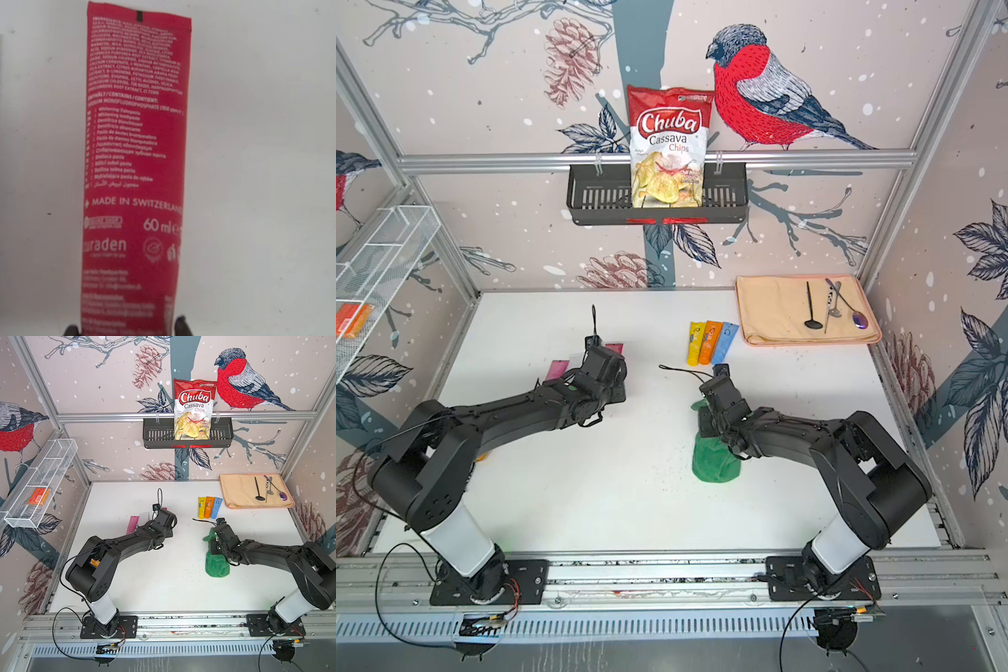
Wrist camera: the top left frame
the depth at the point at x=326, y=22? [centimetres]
I'd say 23.2 centimetres.
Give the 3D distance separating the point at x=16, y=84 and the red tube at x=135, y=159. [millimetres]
Around 110 millimetres, point to point.
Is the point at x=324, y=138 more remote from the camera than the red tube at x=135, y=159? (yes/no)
yes
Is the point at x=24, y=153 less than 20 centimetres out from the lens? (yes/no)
yes
